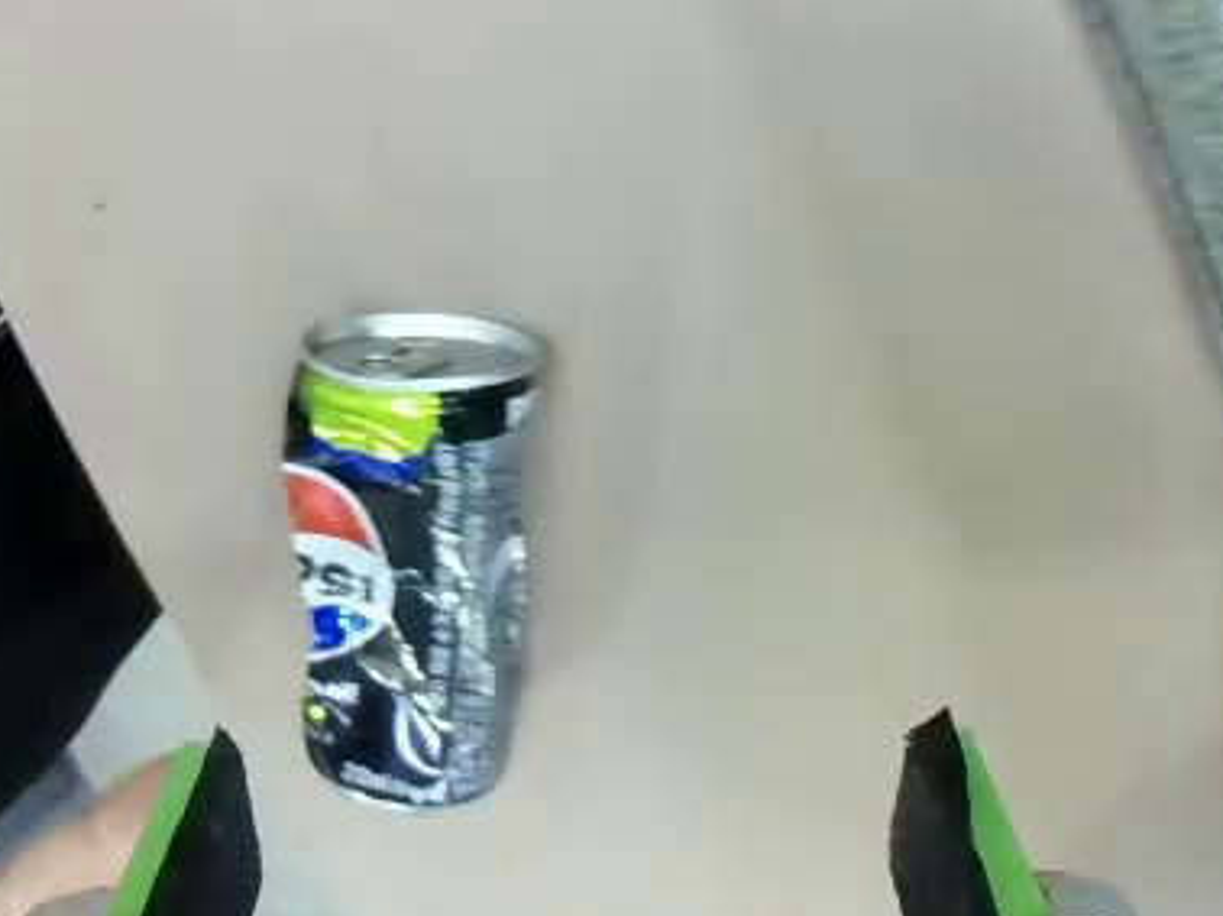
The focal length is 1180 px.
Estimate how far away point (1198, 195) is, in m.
0.196
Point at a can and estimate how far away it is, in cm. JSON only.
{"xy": [412, 402], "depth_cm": 22.7}
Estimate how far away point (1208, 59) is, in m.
0.145
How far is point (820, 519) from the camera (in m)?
0.263
